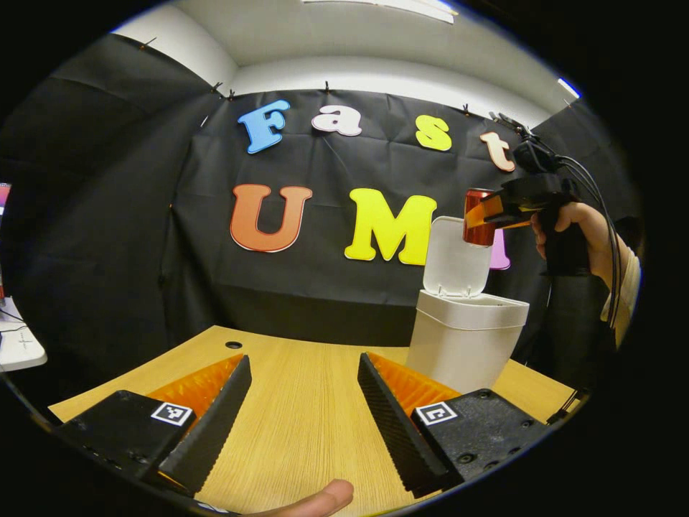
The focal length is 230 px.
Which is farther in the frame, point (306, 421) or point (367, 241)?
point (367, 241)

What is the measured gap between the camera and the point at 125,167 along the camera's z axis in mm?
410

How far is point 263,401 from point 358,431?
186mm

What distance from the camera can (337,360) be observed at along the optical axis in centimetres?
57.3

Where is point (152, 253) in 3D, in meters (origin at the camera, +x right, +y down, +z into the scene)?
(-0.642, -0.024, 0.576)

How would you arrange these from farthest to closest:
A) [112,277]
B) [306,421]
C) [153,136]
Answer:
[153,136], [112,277], [306,421]

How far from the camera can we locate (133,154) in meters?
0.423

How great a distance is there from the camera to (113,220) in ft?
1.329

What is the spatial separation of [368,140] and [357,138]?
1.88 inches

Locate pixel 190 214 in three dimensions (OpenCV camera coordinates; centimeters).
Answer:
(-53.7, -18.5, 66.7)

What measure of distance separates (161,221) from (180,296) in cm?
31.8

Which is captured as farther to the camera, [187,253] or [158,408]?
[187,253]

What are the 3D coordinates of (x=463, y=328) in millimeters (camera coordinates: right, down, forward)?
(180, 113, 293)

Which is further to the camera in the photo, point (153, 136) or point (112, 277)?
point (153, 136)

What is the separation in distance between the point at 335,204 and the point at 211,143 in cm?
60.1

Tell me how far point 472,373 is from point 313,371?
1.190ft

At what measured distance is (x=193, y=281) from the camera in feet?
2.176

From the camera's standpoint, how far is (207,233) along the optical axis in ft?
2.229

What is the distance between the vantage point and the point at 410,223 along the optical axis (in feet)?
2.655

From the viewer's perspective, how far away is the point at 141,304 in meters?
0.522

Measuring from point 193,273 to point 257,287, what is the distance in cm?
24.6

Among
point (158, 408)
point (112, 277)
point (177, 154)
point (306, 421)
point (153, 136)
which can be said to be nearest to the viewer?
point (158, 408)

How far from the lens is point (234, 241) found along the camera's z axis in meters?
0.699
